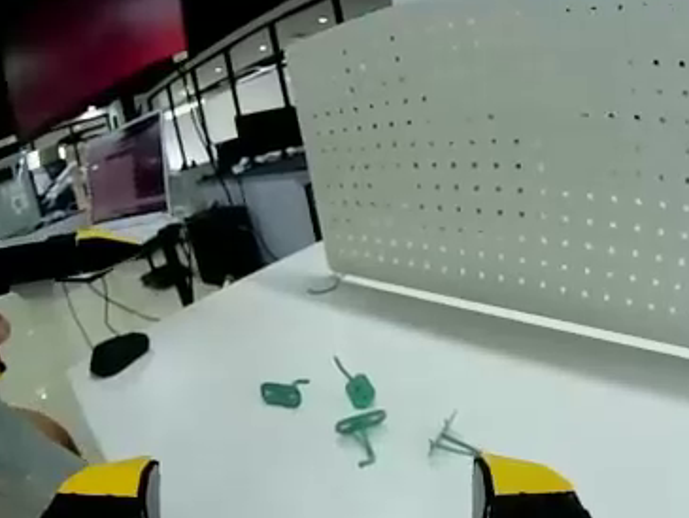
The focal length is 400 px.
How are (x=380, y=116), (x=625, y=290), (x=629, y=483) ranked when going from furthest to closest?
(x=380, y=116), (x=625, y=290), (x=629, y=483)

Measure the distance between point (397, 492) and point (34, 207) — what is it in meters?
6.268

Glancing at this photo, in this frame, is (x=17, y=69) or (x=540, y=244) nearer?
(x=540, y=244)

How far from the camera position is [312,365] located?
1.410ft

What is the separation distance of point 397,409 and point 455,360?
0.298 feet

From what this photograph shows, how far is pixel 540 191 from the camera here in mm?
371

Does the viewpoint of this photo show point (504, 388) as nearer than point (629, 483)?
No

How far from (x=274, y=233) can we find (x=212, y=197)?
2.311 feet

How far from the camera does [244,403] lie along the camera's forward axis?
38.0 cm

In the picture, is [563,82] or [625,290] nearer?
[563,82]

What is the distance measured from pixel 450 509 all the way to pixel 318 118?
0.497 meters

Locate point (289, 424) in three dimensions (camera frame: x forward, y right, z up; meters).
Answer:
(0.343, -0.049, -0.152)

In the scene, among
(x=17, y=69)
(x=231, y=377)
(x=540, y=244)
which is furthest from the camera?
(x=17, y=69)

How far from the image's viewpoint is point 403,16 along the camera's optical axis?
0.390 m

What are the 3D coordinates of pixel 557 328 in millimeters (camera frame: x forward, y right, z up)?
(404, 244, -75)

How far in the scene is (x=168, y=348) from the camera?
1.676 ft

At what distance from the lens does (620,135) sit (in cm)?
29.0

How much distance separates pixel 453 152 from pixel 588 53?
0.622 feet

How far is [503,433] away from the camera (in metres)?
0.285

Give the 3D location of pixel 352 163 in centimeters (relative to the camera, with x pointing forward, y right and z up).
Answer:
(53.4, 1.1, 13.0)

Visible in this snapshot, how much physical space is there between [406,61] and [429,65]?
0.030 metres

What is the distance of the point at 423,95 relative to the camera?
420 mm

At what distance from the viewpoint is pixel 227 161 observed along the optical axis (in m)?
2.949
